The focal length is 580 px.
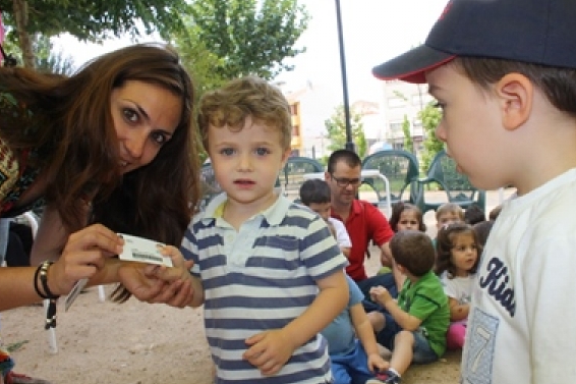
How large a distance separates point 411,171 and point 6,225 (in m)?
5.76

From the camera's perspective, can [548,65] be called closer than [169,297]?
Yes

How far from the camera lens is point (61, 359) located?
3674 millimetres

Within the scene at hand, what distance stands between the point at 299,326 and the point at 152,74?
840 mm

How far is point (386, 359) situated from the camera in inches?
130

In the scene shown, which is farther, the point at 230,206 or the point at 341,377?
the point at 341,377

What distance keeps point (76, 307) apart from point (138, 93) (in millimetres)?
3693

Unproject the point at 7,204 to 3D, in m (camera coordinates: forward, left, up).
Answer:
(1.59, 0.76, -0.03)

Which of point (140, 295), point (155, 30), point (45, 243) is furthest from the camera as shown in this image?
point (155, 30)

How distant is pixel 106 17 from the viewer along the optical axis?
249 inches

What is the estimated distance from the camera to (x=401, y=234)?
11.1ft

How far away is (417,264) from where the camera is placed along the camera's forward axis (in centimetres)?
320

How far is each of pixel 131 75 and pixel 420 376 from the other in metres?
2.26

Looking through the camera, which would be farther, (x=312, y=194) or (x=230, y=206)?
(x=312, y=194)

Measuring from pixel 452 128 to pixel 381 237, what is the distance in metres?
3.20

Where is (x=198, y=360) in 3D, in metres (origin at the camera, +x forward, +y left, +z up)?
(3.53, 0.54, -1.03)

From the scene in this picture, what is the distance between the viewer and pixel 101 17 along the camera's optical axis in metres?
6.65

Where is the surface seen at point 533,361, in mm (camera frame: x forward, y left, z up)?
(816, -354, -243)

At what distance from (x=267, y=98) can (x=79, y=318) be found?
140 inches

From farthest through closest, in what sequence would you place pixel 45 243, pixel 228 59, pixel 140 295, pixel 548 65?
pixel 228 59
pixel 45 243
pixel 140 295
pixel 548 65

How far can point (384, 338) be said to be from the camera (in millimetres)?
3396

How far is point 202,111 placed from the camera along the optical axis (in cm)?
169

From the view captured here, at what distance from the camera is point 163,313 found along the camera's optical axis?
4.55 m
